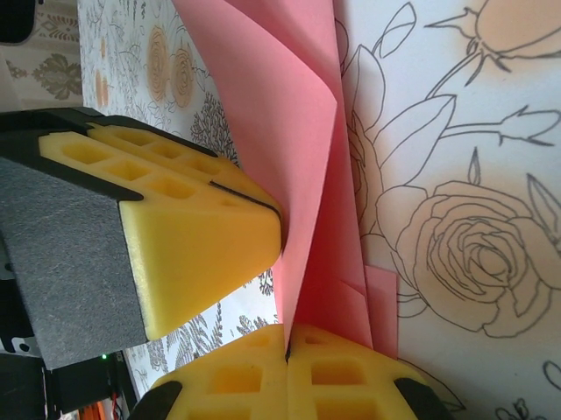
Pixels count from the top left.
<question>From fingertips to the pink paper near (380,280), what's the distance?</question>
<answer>approximately 34 millimetres</answer>
